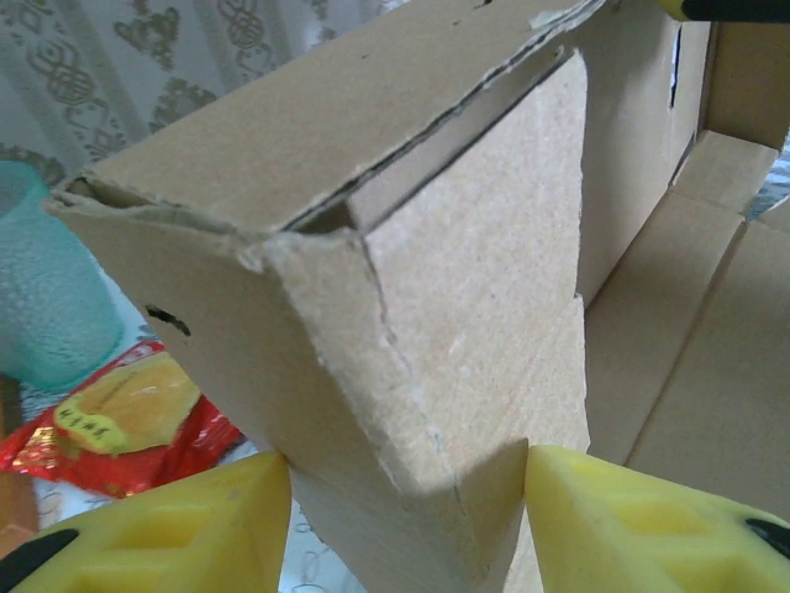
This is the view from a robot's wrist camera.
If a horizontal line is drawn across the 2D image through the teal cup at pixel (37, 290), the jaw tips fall below it.
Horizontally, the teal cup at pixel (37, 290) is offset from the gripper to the left.
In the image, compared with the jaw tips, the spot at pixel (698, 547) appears lower.
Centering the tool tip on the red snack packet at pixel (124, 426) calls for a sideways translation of 115 millimeters left.
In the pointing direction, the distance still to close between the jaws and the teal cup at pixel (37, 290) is 119 millimeters.
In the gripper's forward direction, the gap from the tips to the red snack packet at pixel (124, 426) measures 83 millimeters.
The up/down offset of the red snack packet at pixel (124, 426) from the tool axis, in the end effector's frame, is 62 millimeters down.
